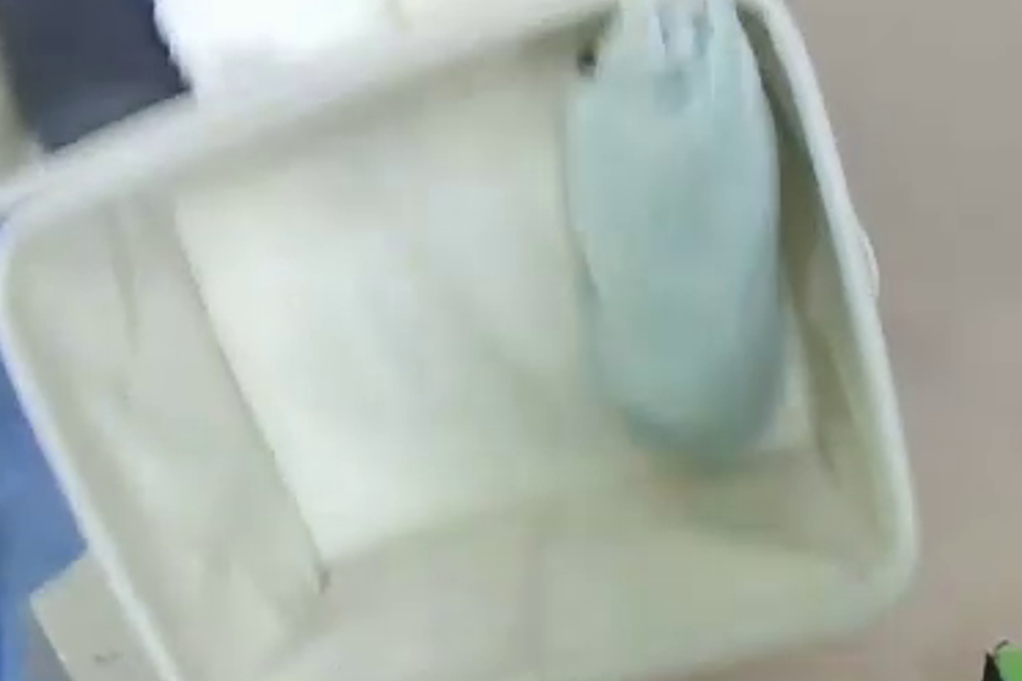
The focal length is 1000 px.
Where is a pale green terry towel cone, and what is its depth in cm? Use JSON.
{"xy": [674, 179], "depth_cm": 26.8}
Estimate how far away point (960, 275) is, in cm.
42.1
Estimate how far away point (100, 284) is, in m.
0.365
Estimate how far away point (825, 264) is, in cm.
30.9
